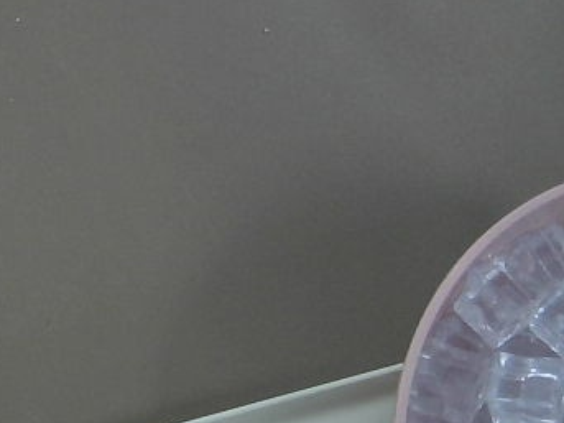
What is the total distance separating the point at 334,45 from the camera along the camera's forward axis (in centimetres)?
39.1

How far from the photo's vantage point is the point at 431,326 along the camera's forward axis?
0.25 metres

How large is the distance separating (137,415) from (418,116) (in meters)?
0.19

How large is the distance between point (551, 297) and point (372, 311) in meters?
0.09

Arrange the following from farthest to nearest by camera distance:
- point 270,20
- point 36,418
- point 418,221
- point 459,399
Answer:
point 270,20
point 418,221
point 36,418
point 459,399

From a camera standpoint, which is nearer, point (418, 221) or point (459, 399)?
point (459, 399)

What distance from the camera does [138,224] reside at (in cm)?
35.1

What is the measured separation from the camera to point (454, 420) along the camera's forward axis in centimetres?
27.4

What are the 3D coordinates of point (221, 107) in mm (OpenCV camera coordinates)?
(-30, -50, 374)

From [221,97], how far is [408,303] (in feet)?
0.43

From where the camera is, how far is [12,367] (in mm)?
325

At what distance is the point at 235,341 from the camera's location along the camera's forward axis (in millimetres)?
338

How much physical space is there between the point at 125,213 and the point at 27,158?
0.06 m

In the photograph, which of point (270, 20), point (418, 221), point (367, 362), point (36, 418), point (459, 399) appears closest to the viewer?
point (459, 399)

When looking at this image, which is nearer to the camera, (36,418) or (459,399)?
(459,399)

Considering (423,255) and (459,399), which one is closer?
(459,399)

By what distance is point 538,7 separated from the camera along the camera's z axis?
1.336 ft

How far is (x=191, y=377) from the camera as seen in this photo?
1.087ft

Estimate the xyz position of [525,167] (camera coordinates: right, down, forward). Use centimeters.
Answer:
(11.4, -2.1, 37.8)

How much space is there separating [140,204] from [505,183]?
6.77 inches

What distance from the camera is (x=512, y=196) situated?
14.69 inches

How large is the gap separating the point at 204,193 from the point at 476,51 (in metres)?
0.15

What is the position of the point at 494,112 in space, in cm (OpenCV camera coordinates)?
(10.1, -4.7, 38.6)
